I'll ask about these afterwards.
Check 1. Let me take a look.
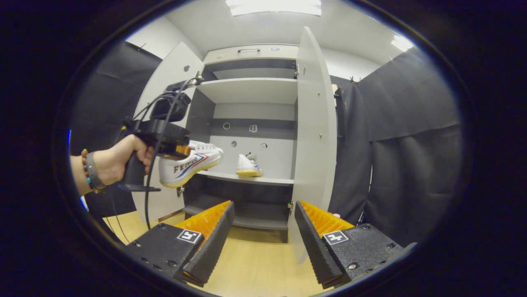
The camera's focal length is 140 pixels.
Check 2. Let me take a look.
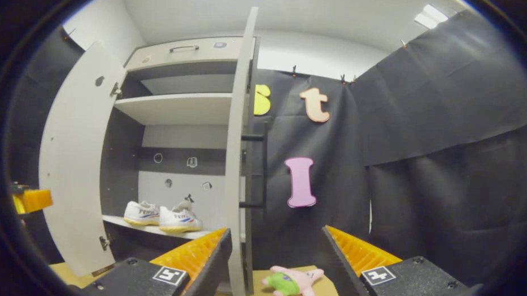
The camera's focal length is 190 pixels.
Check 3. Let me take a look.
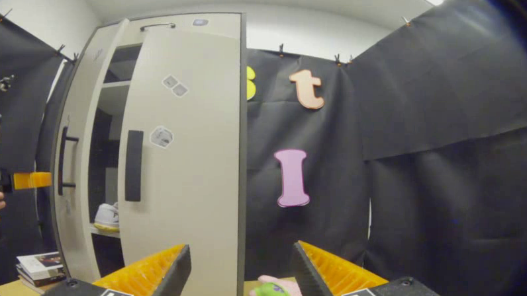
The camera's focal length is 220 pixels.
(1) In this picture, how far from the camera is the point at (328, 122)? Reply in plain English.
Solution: The camera is 1.165 metres from the point at (328, 122).
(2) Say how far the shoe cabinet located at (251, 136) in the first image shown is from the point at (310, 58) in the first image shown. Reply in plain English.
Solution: Approximately 0.564 metres.
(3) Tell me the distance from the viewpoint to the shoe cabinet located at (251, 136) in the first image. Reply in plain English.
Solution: Depth: 0.750 metres.
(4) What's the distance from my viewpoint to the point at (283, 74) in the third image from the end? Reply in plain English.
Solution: It's about 0.627 metres away.
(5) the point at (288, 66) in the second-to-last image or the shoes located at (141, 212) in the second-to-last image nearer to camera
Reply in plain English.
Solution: The closer one is the shoes located at (141, 212) in the second-to-last image.
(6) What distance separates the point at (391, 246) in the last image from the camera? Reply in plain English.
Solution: 0.882 metres or so.
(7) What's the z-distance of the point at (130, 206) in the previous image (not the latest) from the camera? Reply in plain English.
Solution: 0.383 metres or so.
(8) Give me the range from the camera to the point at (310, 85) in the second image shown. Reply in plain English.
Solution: The point at (310, 85) in the second image shown sits about 1.217 metres away.
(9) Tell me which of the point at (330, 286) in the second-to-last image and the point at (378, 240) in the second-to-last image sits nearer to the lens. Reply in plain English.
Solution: The closer one is the point at (330, 286) in the second-to-last image.
